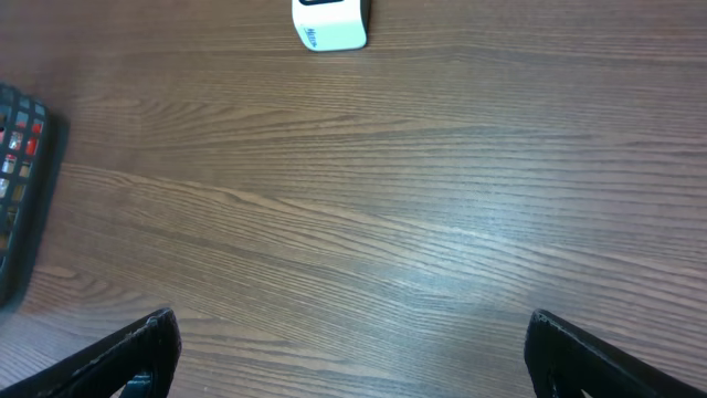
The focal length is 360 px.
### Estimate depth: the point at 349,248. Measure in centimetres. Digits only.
42.0

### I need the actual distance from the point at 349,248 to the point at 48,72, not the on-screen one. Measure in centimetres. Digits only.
69.6

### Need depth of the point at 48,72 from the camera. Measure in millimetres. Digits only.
676

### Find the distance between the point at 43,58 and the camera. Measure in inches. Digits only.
27.2

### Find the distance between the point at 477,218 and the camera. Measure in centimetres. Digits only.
38.6

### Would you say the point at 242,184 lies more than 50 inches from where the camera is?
no

